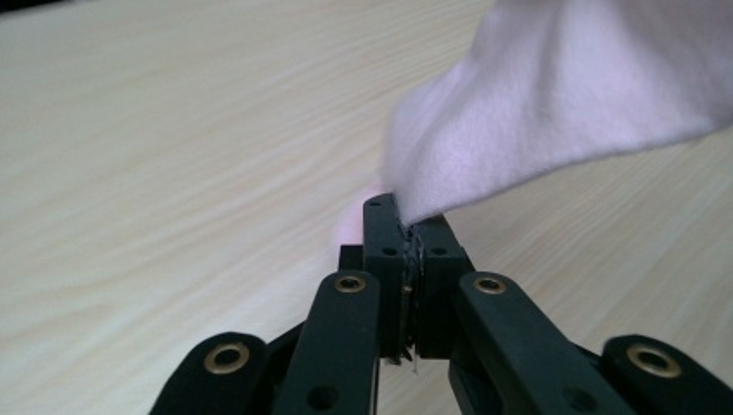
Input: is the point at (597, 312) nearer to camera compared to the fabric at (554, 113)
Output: no
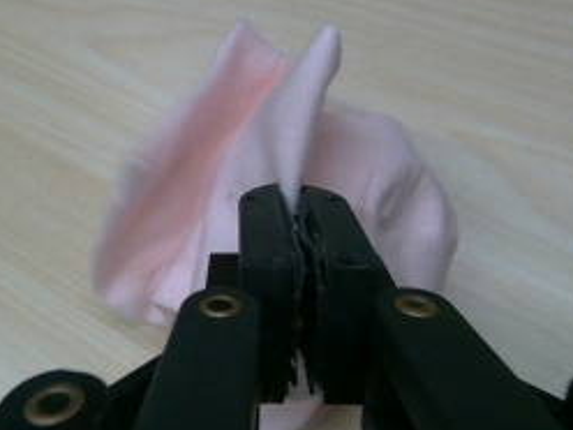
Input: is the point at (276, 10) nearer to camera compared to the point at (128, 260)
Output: no
